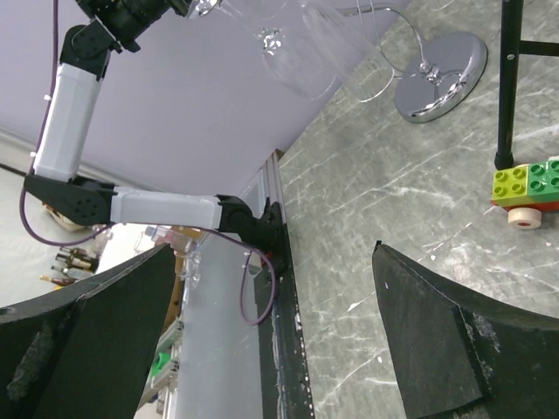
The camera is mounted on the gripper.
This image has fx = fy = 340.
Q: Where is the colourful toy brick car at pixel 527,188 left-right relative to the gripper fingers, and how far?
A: Roughly 22.6 centimeters right.
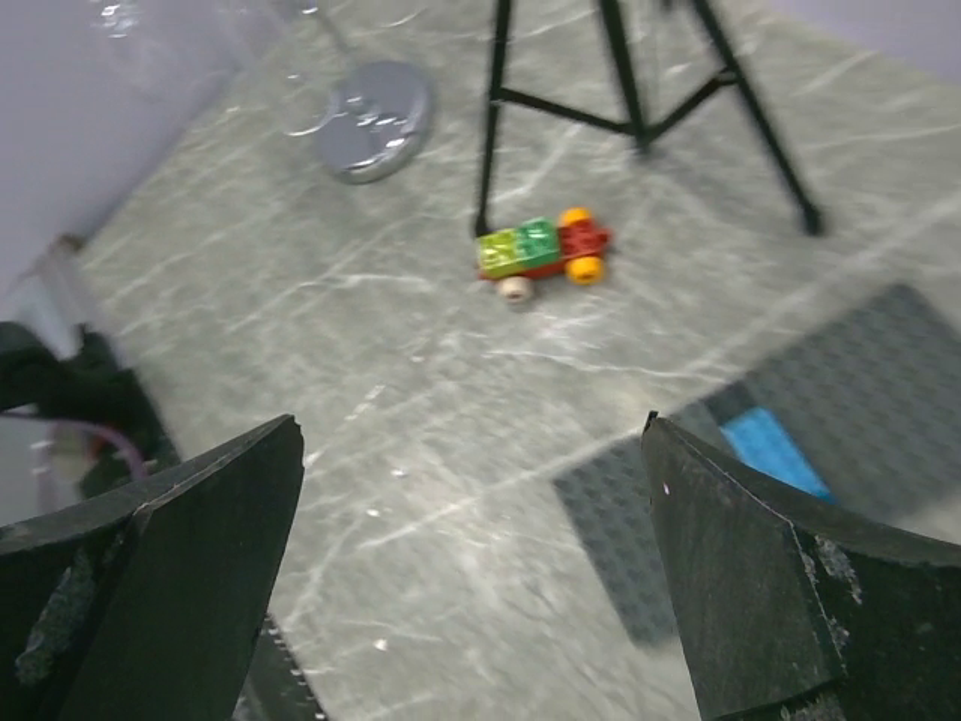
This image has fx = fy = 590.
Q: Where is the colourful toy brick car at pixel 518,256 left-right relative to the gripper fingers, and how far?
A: Roughly 2.5 centimeters right.
